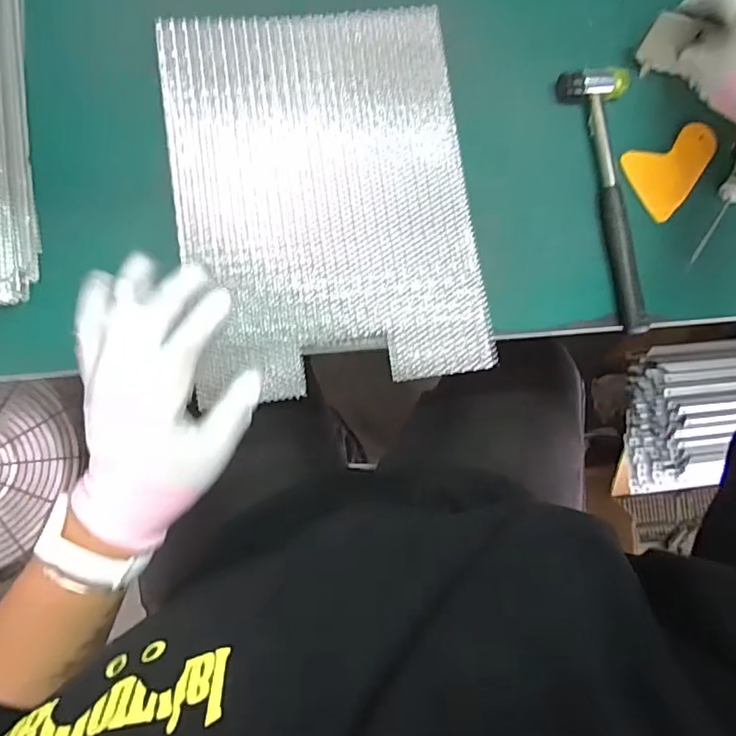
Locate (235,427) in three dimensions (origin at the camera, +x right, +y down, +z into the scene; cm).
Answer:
(-8.2, 3.7, 33.5)

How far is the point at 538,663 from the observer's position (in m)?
0.238

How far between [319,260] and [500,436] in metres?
0.317

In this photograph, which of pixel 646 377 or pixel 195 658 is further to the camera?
pixel 646 377

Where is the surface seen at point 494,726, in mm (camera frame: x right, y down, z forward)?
(51, 145, 222)

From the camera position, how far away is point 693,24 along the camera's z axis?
1.486 ft

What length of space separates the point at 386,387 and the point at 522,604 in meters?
0.887

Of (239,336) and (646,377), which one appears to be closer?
(239,336)

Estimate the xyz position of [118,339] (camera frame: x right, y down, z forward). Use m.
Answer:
(-0.142, -0.017, 0.305)

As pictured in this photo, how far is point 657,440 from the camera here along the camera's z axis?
65.0 cm

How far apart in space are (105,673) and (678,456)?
62.0 centimetres

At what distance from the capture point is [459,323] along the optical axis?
18.03 inches

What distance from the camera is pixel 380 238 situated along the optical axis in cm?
46.2

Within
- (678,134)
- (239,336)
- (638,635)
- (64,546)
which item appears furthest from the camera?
(678,134)

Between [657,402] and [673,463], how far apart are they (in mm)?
75

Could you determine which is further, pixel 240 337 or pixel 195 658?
pixel 240 337

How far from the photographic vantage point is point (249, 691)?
9.15 inches

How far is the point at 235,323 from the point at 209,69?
0.222 metres

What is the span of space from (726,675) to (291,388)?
0.324 metres

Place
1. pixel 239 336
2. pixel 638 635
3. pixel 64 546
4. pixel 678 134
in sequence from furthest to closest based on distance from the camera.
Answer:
pixel 678 134, pixel 239 336, pixel 64 546, pixel 638 635

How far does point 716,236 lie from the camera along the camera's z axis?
482mm

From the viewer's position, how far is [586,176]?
1.605ft

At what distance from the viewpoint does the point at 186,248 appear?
17.10 inches
